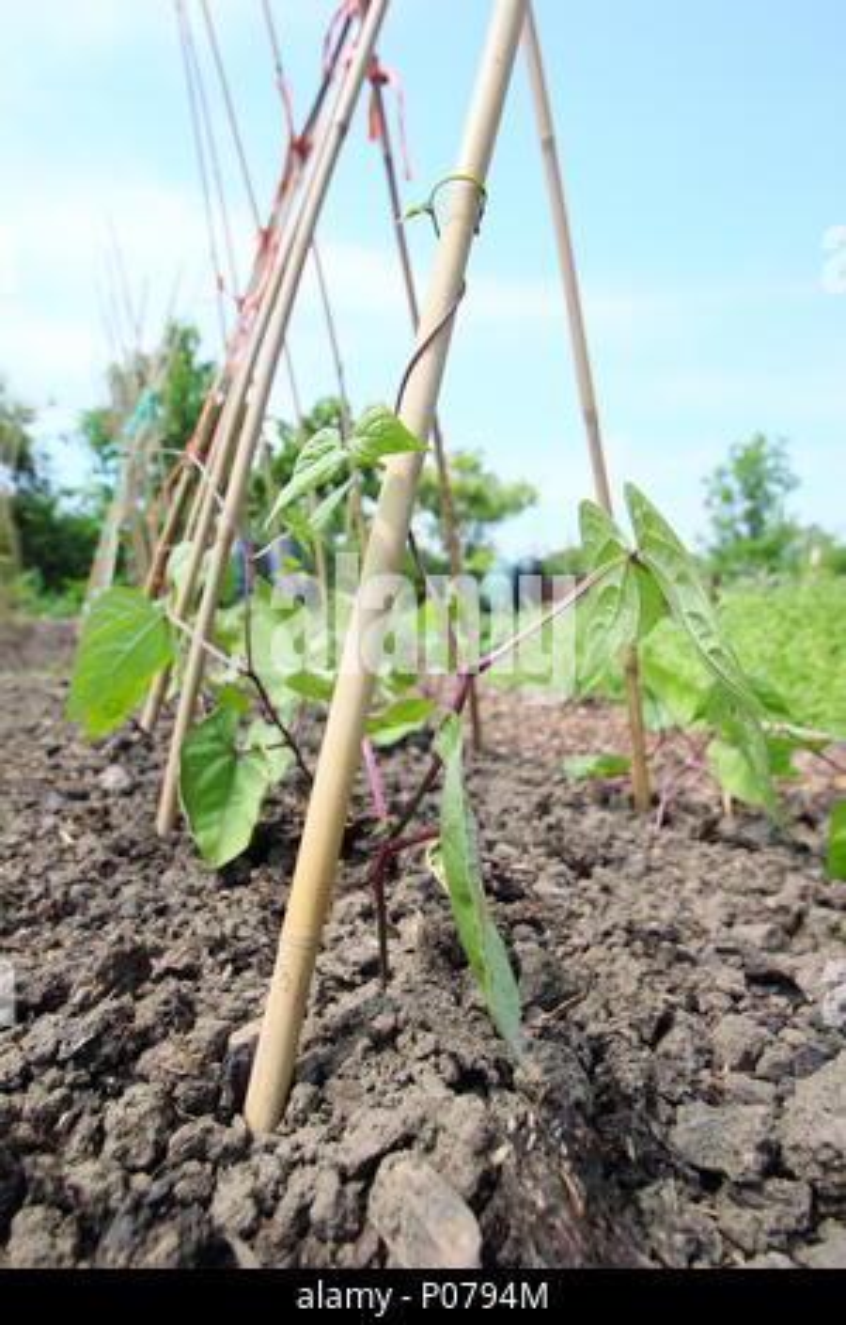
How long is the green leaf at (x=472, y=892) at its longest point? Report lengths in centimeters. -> 11.4 cm or so.
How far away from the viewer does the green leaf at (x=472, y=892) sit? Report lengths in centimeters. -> The green leaf at (x=472, y=892) sits about 40.9 cm away.
